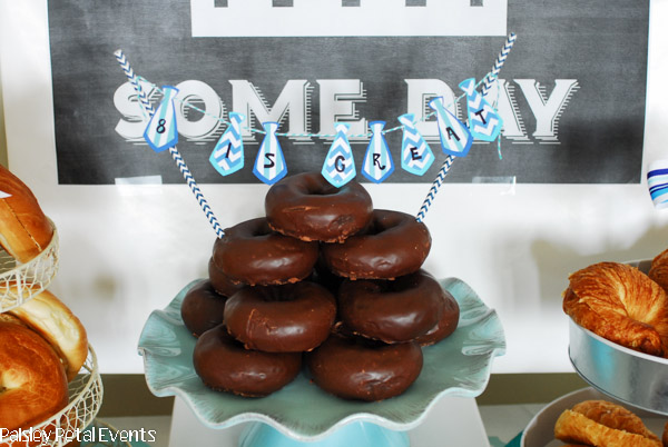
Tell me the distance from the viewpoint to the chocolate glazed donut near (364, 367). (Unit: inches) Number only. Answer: 26
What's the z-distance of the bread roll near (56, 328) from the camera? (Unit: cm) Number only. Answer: 71
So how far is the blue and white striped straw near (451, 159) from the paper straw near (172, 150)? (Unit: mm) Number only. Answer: 229
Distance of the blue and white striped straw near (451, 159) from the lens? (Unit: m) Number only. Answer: 0.74
